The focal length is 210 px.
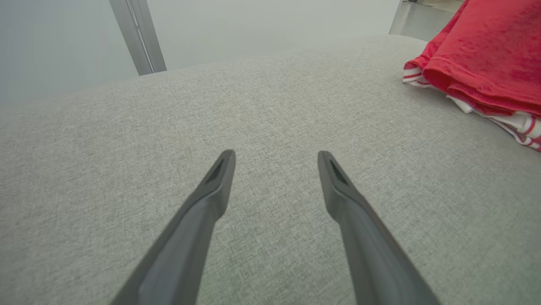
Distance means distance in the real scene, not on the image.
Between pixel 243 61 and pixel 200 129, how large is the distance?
18.5 centimetres

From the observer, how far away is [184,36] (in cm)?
54.4

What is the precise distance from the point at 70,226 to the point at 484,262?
25.7 centimetres

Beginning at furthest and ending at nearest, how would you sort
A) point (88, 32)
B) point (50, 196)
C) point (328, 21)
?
point (328, 21) → point (88, 32) → point (50, 196)

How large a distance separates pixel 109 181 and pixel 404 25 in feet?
10.066

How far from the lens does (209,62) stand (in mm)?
616

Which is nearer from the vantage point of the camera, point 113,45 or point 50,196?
point 50,196

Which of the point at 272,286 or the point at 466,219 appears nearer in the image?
the point at 272,286

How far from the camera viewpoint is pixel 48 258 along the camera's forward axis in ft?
0.347

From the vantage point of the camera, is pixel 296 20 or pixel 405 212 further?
pixel 296 20

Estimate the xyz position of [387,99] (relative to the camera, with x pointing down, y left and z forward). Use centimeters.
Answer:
(-5.2, -13.6, 23.9)

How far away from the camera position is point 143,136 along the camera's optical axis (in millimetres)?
178

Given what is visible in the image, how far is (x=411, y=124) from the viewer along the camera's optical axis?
0.207 meters

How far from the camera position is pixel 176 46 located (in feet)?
1.810

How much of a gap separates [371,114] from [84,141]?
27.2 centimetres

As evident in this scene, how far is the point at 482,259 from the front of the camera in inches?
4.77

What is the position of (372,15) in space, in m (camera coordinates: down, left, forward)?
(-0.523, -0.409, 0.822)

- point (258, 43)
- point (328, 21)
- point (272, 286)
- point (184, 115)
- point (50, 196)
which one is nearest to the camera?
point (272, 286)

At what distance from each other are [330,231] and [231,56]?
62.7 cm

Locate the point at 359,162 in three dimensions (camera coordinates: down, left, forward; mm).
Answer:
(14, -72, 168)

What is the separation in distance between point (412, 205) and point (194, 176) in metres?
0.156

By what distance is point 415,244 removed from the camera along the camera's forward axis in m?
0.125

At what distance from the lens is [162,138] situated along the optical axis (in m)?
0.178
